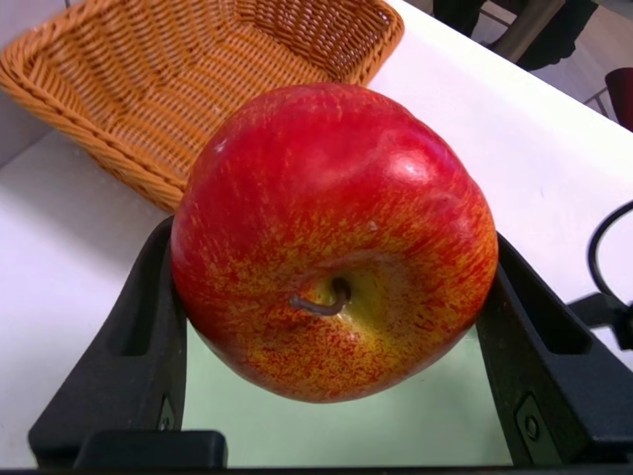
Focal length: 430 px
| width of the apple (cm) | 7.2 |
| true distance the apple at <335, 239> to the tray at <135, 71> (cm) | 34.1 |
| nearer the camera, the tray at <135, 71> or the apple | apple |
